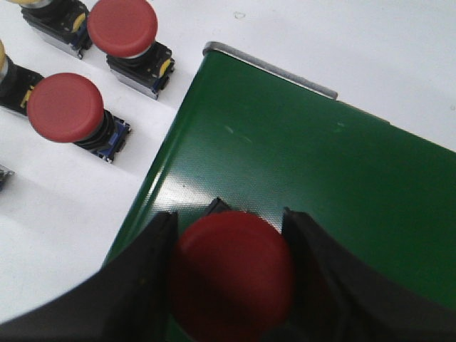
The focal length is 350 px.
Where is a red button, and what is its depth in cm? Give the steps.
Location: (65, 110)
Edge pixels: (27, 107), (102, 107)
Span in the image = 102 - 27 = 75 px
Physical span ≈ 3.7 cm
Depth = focal length · physical span / span in the image = 350 · 3.7 / 75 = 17.3 cm
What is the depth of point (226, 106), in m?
0.19
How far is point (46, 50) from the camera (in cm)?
26.8
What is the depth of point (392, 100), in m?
0.27
